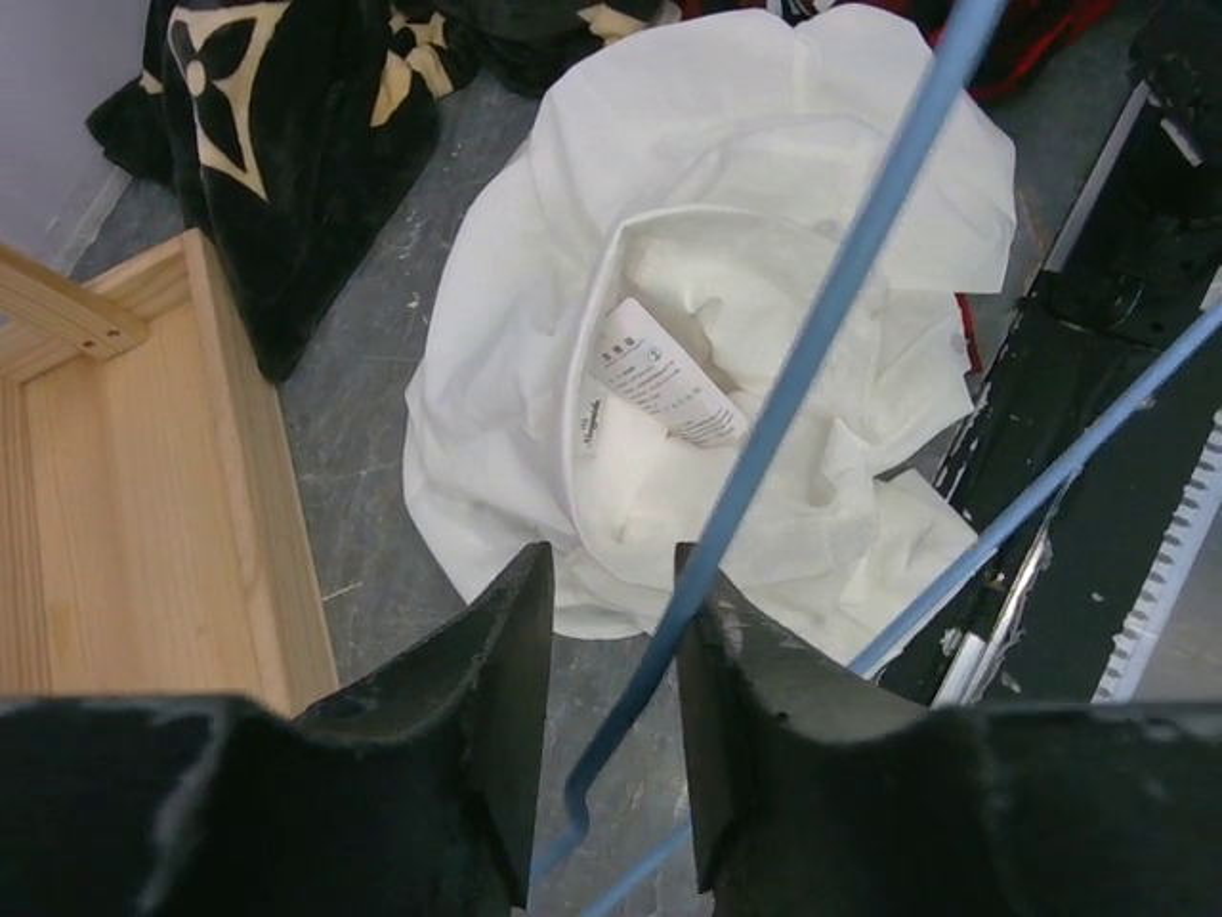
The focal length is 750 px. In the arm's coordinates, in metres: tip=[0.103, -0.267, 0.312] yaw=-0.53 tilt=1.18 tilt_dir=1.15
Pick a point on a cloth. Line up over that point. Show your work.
Cloth: at (587, 224)
Spot straight below the gripper: (747, 633)
Gap right in the image ≈ -0.074 m
Gap up in the image ≈ 0.233 m
Image right, in the arm's axes = (cos(yaw), sin(yaw)) = (cos(-0.53), sin(-0.53)) = (0.863, -0.506)
Image up, in the arm's axes = (-sin(yaw), cos(yaw)) = (0.506, 0.863)
Move = gap right × image right + gap up × image up = -0.074 × (0.863, -0.506) + 0.233 × (0.506, 0.863) = (0.054, 0.239) m
Goal = tip + move = (0.103, -0.267) + (0.054, 0.239) = (0.157, -0.028) m
Distance to move = √(0.054² + 0.239²) = 0.245 m
Lined up to begin with (within 0.02 m)? 0.245 ≥ 0.02, so no
